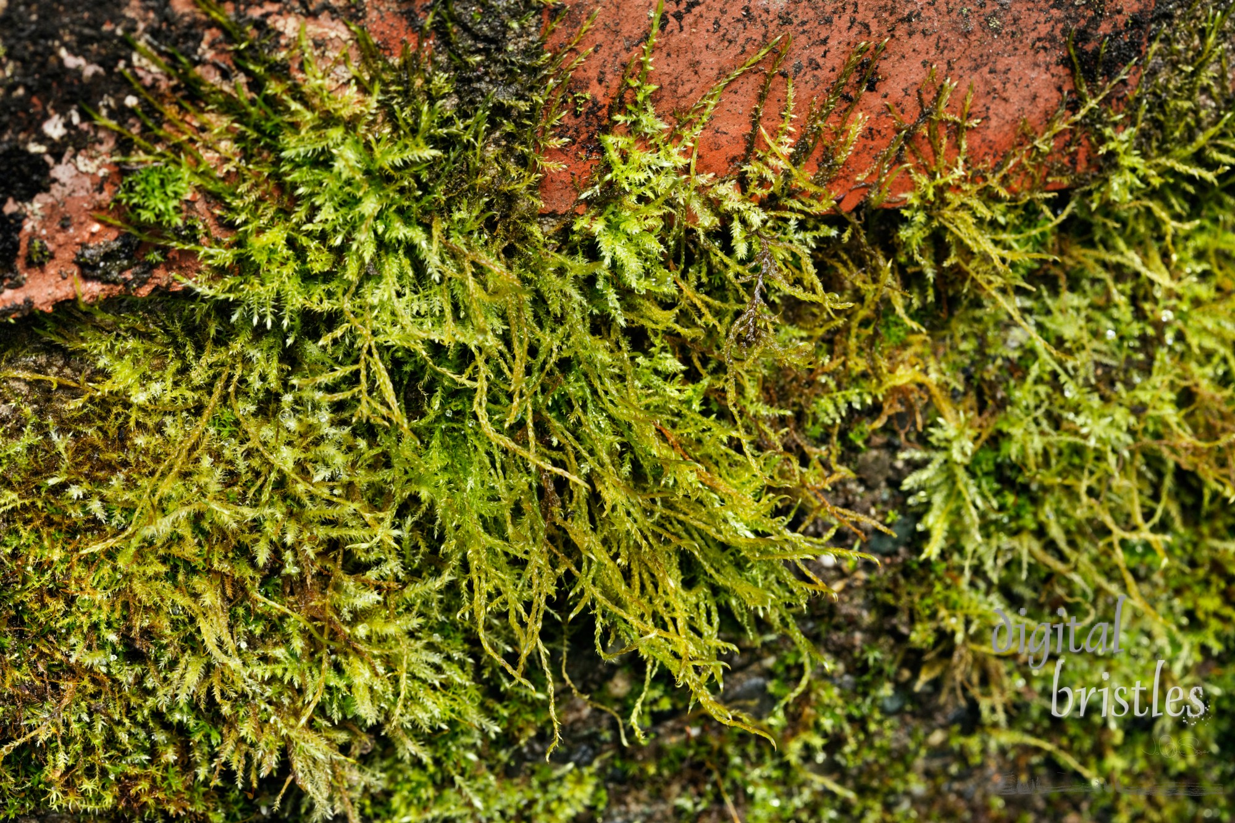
Do you know how wide the clump of moss @ (154, 194) is? Tell me briefly. -> I'd put it at 1.2 centimetres.
